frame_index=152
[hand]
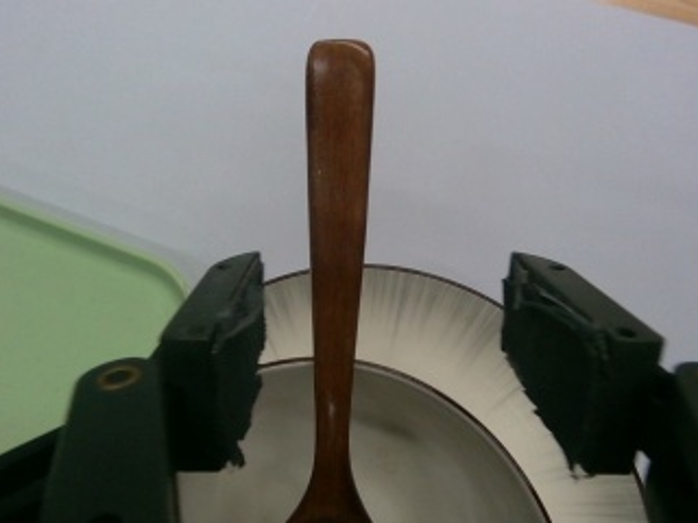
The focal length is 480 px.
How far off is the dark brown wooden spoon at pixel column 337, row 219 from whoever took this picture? about 9.0 centimeters
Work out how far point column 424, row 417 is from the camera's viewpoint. about 13.5 centimeters
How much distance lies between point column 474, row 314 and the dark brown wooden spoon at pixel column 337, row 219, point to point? about 10.3 centimeters
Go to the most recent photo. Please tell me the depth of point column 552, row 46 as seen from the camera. about 26.3 centimeters
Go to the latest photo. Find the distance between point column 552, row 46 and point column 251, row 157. about 17.8 centimeters
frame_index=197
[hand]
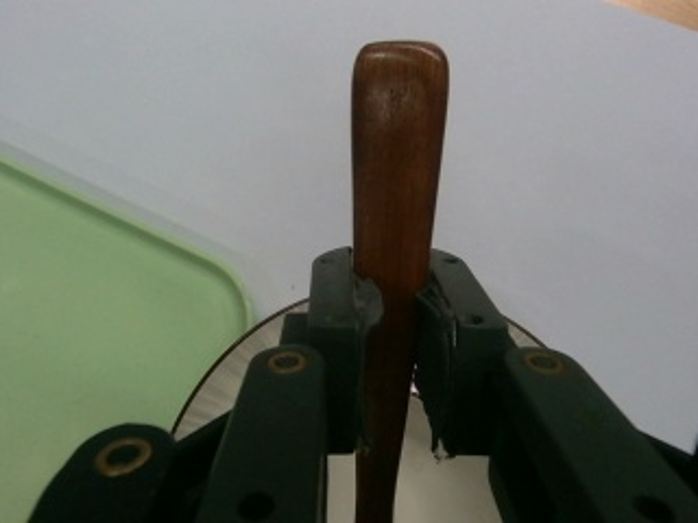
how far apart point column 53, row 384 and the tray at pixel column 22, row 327 about 3.2 centimeters
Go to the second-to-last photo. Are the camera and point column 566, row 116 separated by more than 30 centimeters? no
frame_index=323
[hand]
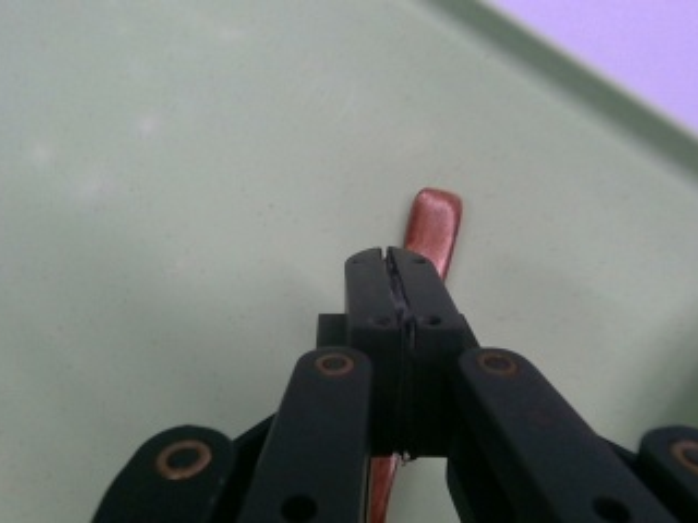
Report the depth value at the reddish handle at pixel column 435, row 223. about 15.7 centimeters
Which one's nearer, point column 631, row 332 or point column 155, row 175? point column 631, row 332
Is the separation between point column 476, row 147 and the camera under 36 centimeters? yes
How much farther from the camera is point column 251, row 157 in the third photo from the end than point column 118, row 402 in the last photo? 7.7 centimeters
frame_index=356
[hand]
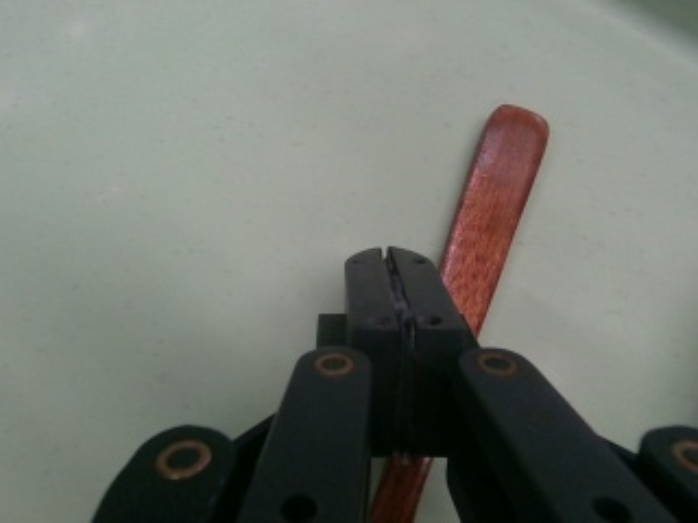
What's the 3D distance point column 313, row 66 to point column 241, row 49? about 2.3 centimeters
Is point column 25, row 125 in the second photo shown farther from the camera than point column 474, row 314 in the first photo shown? yes
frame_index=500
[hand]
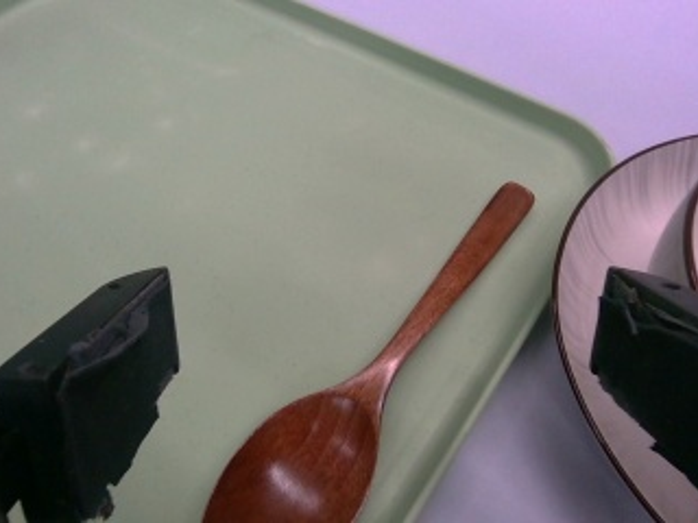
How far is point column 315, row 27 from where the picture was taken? about 27.8 centimeters
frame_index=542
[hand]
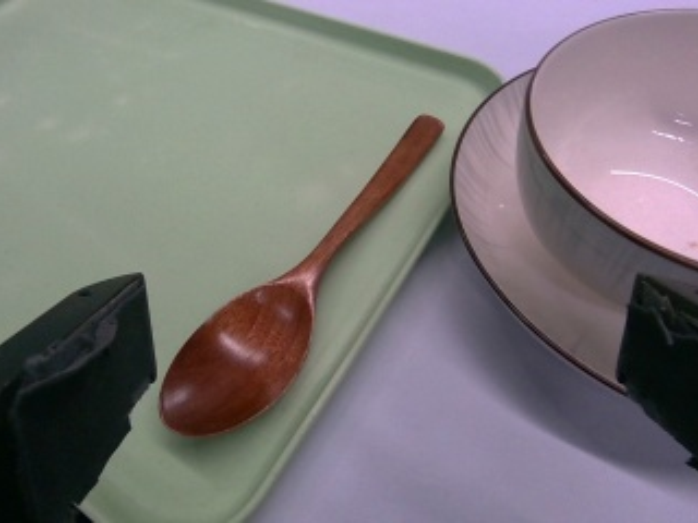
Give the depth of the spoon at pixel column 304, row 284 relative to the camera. about 18.6 centimeters
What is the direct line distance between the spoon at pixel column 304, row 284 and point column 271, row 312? about 1.7 centimeters
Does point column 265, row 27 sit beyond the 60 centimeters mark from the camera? no
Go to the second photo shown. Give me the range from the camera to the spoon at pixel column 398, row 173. about 8.0 centimeters
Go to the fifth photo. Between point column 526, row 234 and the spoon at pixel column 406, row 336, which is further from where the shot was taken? point column 526, row 234
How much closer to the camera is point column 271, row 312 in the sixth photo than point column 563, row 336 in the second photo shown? 4.5 centimeters
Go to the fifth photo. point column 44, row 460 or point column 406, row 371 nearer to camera point column 44, row 460
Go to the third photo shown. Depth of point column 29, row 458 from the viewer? about 15.2 centimeters
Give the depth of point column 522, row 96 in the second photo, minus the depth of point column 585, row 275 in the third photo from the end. 14.4 centimeters
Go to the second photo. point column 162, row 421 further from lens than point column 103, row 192 no
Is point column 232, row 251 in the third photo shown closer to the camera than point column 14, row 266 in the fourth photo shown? no
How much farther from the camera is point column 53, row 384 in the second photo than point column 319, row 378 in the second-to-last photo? 3.6 centimeters
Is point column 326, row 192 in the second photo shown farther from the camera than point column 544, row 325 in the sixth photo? yes
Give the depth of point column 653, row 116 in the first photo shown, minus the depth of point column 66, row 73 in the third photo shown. 6.2 centimeters
